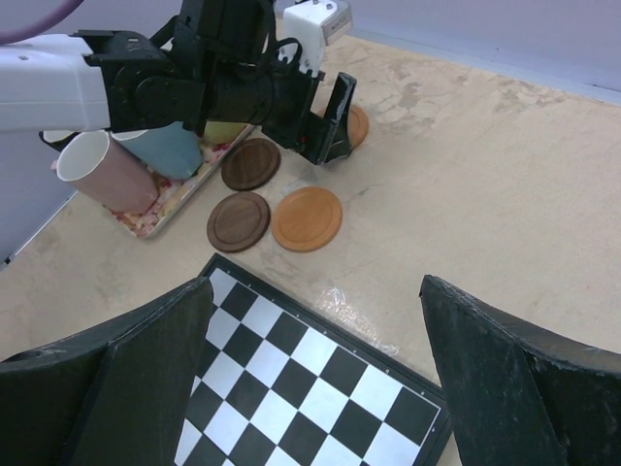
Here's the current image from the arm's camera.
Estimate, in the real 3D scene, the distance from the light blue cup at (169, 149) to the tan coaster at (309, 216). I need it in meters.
The segment joining the light blue cup at (169, 149) and the tan coaster at (309, 216) has a length of 0.21 m.
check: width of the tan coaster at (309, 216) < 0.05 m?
No
